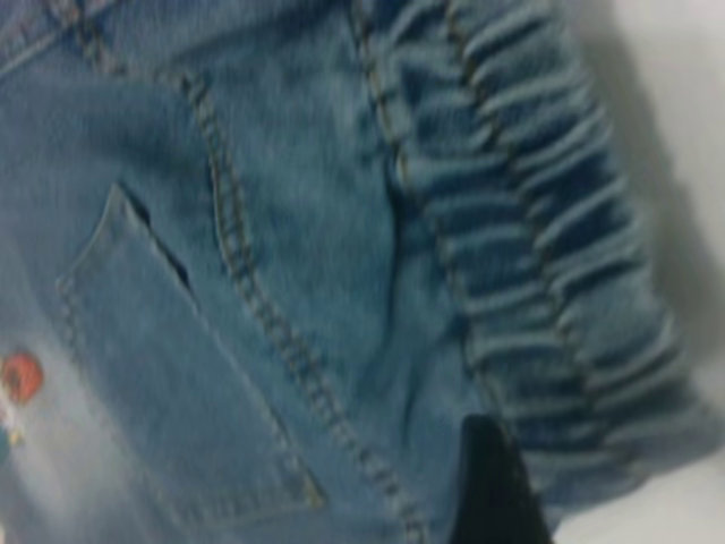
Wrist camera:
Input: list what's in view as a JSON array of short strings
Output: ["denim garment", "elastic waistband", "patch pocket", "red-orange decoration", "dark gripper finger", "white surface"]
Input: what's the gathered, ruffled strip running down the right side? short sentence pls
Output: It's the elastic waistband of a denim garment.
Input: Straight-line distance, the waistband at (544, 227) to pixel (52, 254) (meters)? Just the number.
Output: 0.221
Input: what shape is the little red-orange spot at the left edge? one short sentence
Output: It's roughly round.
